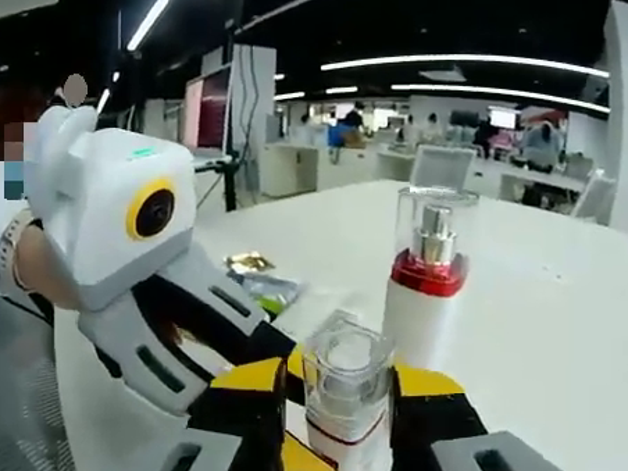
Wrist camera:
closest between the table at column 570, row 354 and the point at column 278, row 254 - the table at column 570, row 354
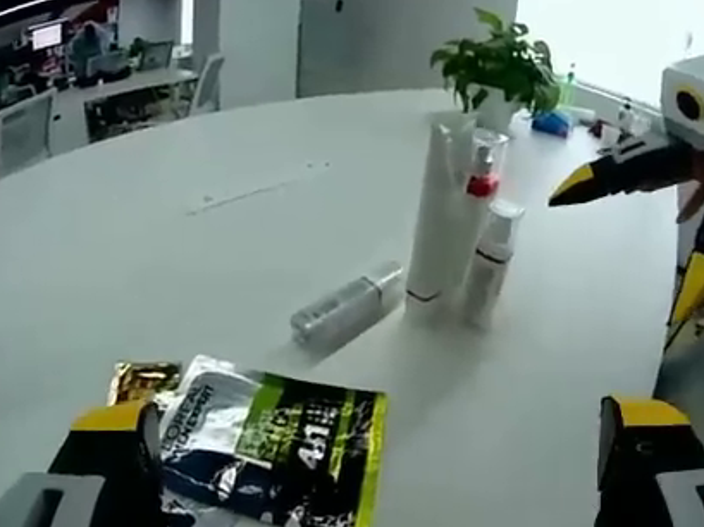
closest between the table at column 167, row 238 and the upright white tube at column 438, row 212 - the upright white tube
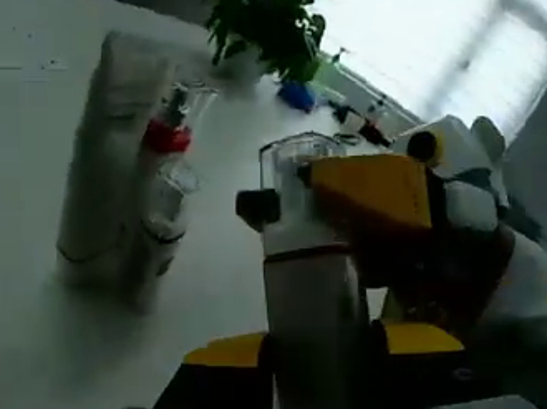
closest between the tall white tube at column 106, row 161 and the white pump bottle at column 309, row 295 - the white pump bottle
